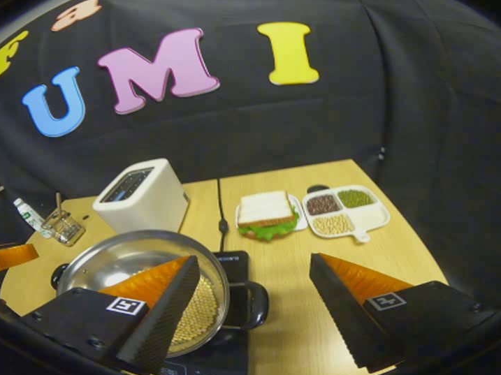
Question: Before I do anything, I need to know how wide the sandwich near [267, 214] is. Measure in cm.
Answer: 10.8 cm

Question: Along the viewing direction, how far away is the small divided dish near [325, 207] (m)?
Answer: 0.406 m

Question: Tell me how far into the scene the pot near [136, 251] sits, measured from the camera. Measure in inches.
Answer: 11.5 in

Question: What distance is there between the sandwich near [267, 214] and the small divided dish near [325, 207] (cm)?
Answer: 12.7 cm

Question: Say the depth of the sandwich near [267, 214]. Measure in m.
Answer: 0.369 m

